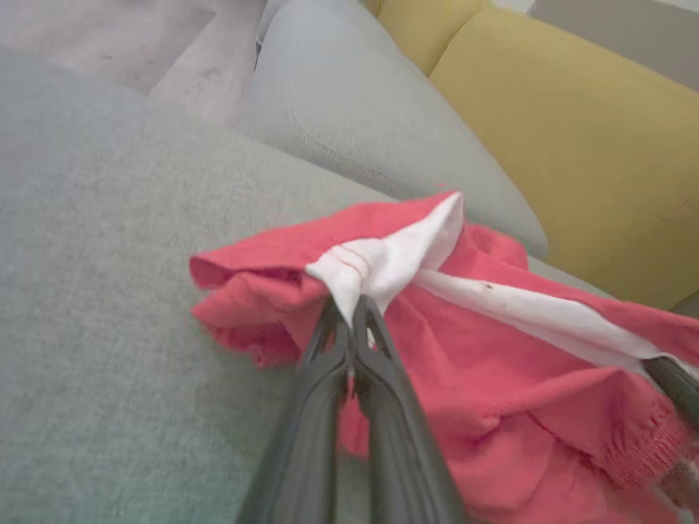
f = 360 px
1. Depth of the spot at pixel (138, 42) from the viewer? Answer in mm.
1172 mm
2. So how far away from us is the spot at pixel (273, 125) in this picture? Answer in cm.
50.4 cm
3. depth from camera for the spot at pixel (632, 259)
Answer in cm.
63.2 cm
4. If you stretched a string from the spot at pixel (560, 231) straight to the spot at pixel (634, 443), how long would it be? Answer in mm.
649 mm
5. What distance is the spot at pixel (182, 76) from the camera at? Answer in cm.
114.1 cm
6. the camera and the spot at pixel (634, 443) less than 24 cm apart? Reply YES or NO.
YES
